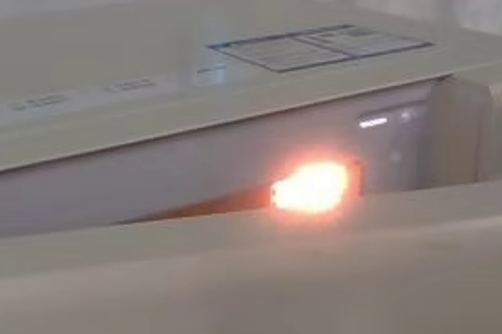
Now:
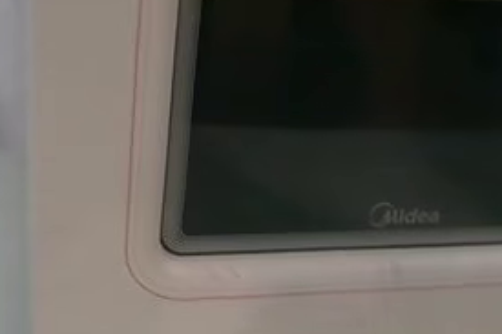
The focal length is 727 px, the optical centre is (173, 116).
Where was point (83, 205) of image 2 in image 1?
out of view
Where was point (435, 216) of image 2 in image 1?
out of view
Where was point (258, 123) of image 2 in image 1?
out of view
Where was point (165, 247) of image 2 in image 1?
out of view
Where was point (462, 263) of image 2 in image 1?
out of view
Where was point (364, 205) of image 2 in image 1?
out of view
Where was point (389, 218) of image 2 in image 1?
out of view
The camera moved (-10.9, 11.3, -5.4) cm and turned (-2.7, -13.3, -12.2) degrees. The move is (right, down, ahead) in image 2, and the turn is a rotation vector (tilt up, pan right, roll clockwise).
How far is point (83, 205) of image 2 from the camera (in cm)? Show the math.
Same point in image 1: out of view, so can't triangulate
Depth ≈ 28.7 cm
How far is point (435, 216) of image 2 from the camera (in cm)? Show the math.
Same point in image 1: out of view, so can't triangulate
Depth ≈ 33.6 cm
